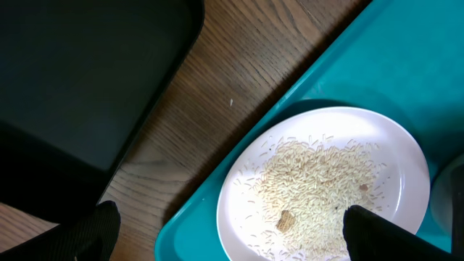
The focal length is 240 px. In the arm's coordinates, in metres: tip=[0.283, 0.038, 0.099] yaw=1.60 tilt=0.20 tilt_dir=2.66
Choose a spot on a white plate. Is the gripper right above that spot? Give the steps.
White plate: pixel (344, 122)
Spot straight below the gripper: (219, 135)
Error right in the image ≈ 0.101 m
Error up in the image ≈ 0.013 m
Image right, in the arm's axes = (cos(yaw), sin(yaw)) = (cos(1.60), sin(1.60)) = (-0.029, 1.000)
Image up, in the arm's axes = (-sin(yaw), cos(yaw)) = (-1.000, -0.029)
Move = error right × image right + error up × image up = 0.101 × (-0.029, 1.000) + 0.013 × (-1.000, -0.029) = (-0.016, 0.101) m
Goal = tip + move = (0.283, 0.038) + (-0.016, 0.101) = (0.267, 0.139) m
Distance to move = √((-0.016)² + 0.101²) = 0.102 m
Lined up (within 0.02 m)? 0.102 ≥ 0.02, so no
